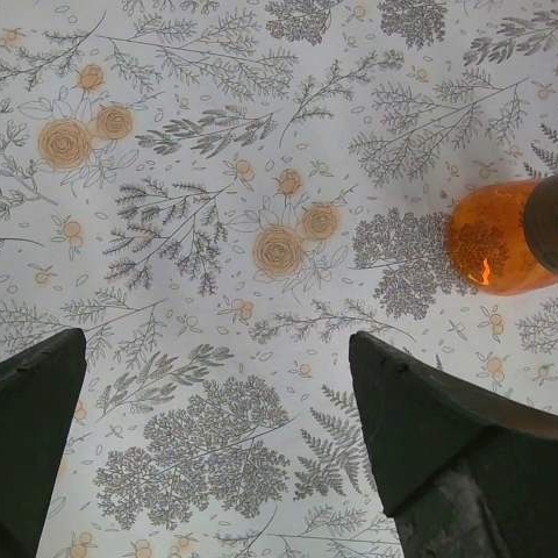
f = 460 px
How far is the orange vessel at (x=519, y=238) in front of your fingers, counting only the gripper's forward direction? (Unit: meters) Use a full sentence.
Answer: Along the tool axis, the orange vessel at (x=519, y=238) sits beyond the tool tip by 0.13 m.
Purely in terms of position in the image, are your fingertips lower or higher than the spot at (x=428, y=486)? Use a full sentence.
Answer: The fingertips are higher in the image.
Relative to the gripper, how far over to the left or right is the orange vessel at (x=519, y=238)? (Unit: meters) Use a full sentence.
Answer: The lateral shift required before the jaws line up with the orange vessel at (x=519, y=238) is 0.20 m right.
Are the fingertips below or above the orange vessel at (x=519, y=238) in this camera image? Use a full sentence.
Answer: The fingertips appear below the orange vessel at (x=519, y=238) in the camera image.
